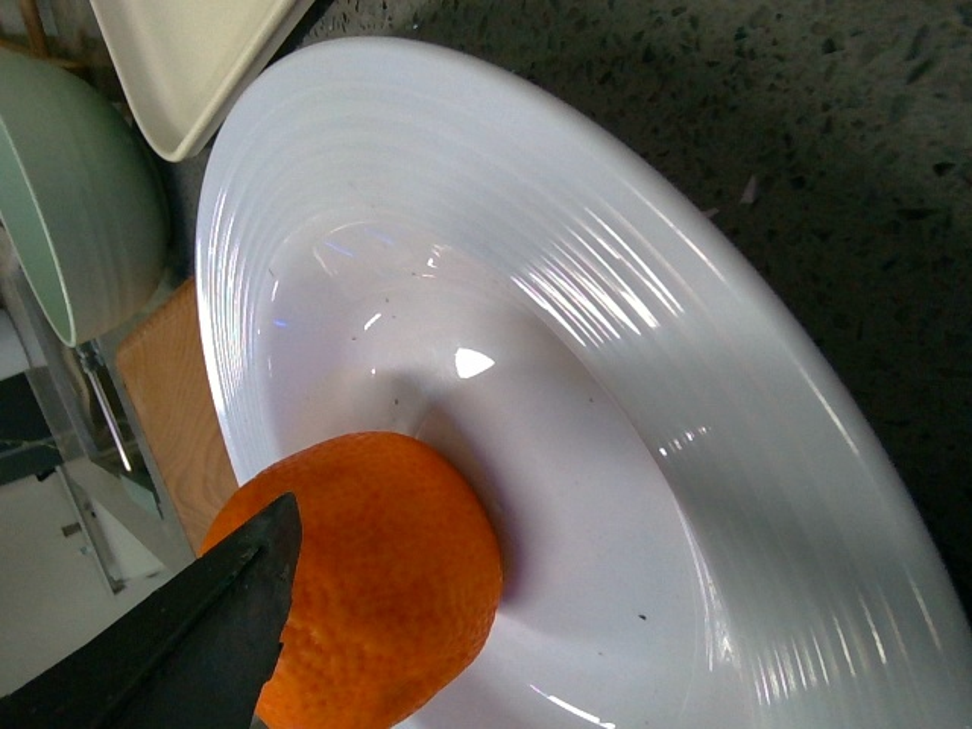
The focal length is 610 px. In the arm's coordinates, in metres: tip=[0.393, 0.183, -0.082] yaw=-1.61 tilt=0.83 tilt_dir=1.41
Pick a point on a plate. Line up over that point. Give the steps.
Plate: pixel (441, 281)
Going straight down, the gripper lands at: (626, 453)
Error right in the image ≈ -0.048 m
Error up in the image ≈ 0.024 m
Image right, in the arm's axes = (cos(yaw), sin(yaw)) = (cos(-1.61), sin(-1.61)) = (-0.039, -0.999)
Image up, in the arm's axes = (-sin(yaw), cos(yaw)) = (0.999, -0.039)
Move = error right · image right + error up · image up = -0.048 · (-0.039, -0.999) + 0.024 · (0.999, -0.039) = (0.026, 0.047) m
New position = tip + move = (0.393, 0.183) + (0.026, 0.047) = (0.419, 0.230) m
Distance to move = √(0.026² + 0.047²) = 0.054 m
Lined up before moving (within 0.02 m)? 0.054 ≥ 0.02, so no
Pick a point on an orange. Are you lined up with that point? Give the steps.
Orange: pixel (400, 573)
Going straight down, the gripper lands at: (626, 453)
Error right in the image ≈ -0.030 m
Error up in the image ≈ -0.031 m
Image right, in the arm's axes = (cos(yaw), sin(yaw)) = (cos(-1.61), sin(-1.61)) = (-0.039, -0.999)
Image up, in the arm's axes = (-sin(yaw), cos(yaw)) = (0.999, -0.039)
Move = error right · image right + error up · image up = -0.030 · (-0.039, -0.999) + (-0.031) · (0.999, -0.039) = (-0.030, 0.031) m
New position = tip + move = (0.393, 0.183) + (-0.030, 0.031) = (0.363, 0.214) m
Distance to move = √((-0.030)² + 0.031²) = 0.043 m
Lined up (within 0.02 m)? 0.043 ≥ 0.02, so no
